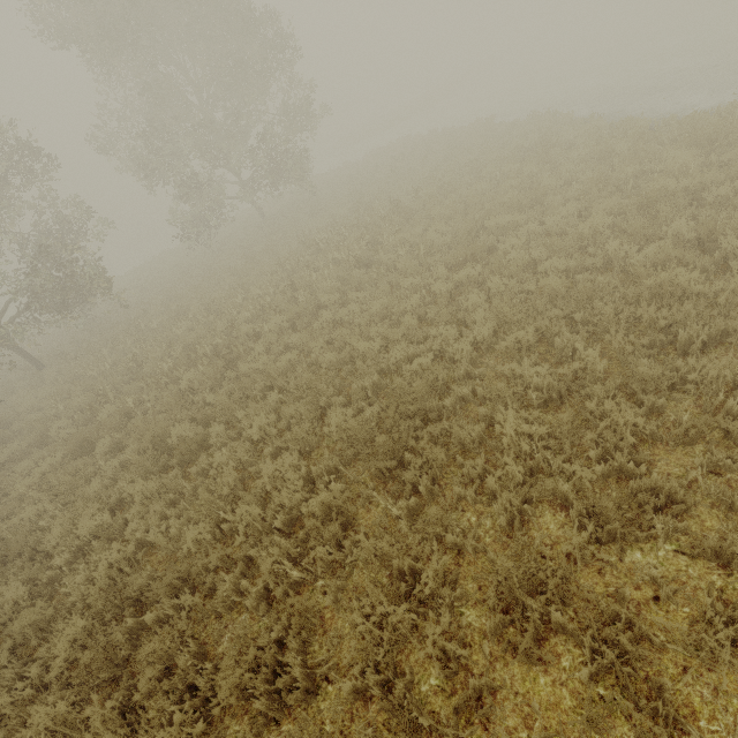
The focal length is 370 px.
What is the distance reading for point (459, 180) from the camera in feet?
46.4

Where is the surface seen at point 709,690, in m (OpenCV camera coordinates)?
(2.50, 2.36, 2.71)

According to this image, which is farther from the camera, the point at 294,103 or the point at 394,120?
the point at 394,120

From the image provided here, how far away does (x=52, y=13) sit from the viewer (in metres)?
17.0

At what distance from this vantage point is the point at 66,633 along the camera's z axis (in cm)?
455

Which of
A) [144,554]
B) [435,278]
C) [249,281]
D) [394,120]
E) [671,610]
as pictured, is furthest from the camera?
[394,120]

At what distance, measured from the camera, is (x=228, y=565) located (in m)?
5.09

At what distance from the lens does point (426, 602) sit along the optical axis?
12.7 feet

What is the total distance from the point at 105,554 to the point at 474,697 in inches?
206

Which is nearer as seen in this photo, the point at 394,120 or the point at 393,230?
the point at 393,230

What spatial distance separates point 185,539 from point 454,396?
4640 mm

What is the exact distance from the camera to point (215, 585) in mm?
4961

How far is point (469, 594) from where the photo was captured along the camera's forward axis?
3.77 m

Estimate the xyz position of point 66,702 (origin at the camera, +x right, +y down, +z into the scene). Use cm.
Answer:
(-327, 360, 398)

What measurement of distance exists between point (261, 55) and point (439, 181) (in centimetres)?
1133

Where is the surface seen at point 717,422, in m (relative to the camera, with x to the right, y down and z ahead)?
(3.53, 0.54, 3.74)

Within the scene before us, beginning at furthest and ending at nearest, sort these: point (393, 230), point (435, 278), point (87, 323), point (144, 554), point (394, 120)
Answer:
point (394, 120)
point (87, 323)
point (393, 230)
point (435, 278)
point (144, 554)

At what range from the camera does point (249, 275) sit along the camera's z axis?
15914 mm

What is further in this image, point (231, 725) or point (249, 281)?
point (249, 281)

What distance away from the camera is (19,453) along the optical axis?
10.3 metres

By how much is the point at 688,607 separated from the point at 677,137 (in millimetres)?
11437
